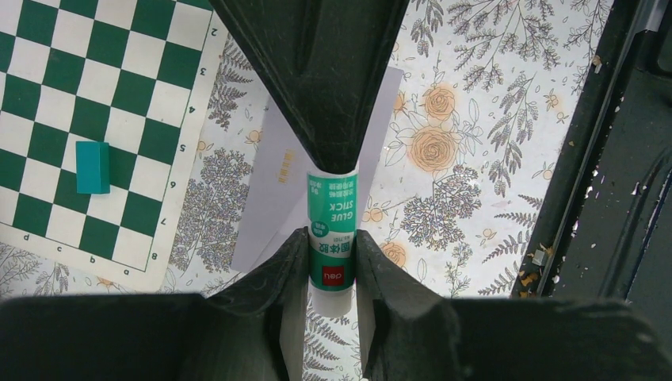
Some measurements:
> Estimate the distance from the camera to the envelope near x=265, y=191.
12.6 inches
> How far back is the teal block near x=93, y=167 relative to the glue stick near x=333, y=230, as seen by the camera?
7.6 inches
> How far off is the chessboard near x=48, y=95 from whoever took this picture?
13.0 inches
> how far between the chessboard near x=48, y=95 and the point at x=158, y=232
6.8 inches
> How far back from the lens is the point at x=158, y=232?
13.1 inches
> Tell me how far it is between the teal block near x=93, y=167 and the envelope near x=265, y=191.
6.5 inches
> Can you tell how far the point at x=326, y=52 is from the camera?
3.7 inches
